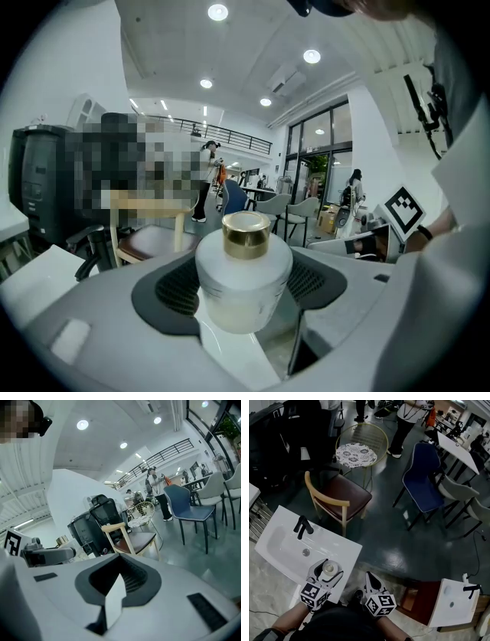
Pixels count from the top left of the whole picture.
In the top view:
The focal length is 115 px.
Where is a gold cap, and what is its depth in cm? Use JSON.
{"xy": [246, 232], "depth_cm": 5.7}
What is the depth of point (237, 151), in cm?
567.5
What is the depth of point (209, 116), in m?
5.526
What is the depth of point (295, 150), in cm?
523.2
